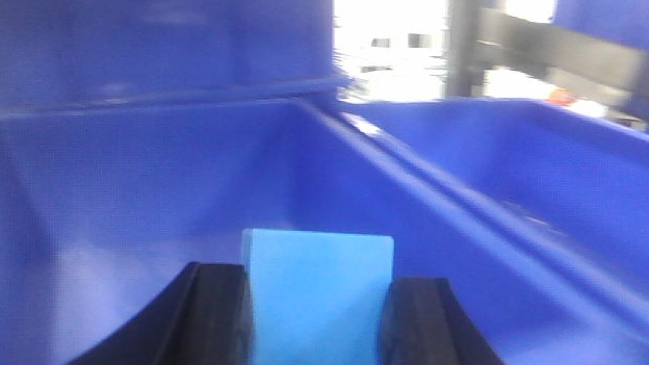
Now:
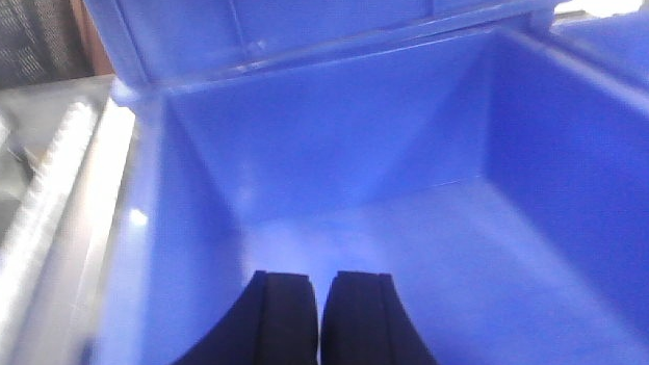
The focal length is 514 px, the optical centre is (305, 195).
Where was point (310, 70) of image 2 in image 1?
[135, 113]
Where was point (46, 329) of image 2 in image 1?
out of view
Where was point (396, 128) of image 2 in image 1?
[213, 171]
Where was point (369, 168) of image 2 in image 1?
[190, 206]
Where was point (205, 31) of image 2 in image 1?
[39, 71]
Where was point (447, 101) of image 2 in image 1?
[257, 152]
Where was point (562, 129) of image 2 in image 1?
[331, 174]
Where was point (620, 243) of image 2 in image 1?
hidden
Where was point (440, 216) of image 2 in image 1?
hidden
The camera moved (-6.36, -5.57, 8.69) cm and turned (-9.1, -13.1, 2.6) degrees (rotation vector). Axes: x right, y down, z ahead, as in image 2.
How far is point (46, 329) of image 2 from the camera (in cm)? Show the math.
In image 1: out of view, so can't triangulate
Depth by eye ≈ 45.7 cm
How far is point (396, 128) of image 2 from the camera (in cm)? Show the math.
In image 1: (213, 171)
Lens distortion: small
With the camera's turn undone = (213, 171) rotated by (9.1, 13.1, -2.6) degrees = (328, 90)
Shift in x = 328 - 396 = -68 px
Pixels from centre = 328 - 305 = 23 px
Depth = (focal length * move right - pixels from centre * move ahead) / shift = (514 * (-6.36) - 23 * 8.69) / (-68) = (-3269.04 - 199.87) / (-68) = -3468.91 / (-68) = 51.0 cm
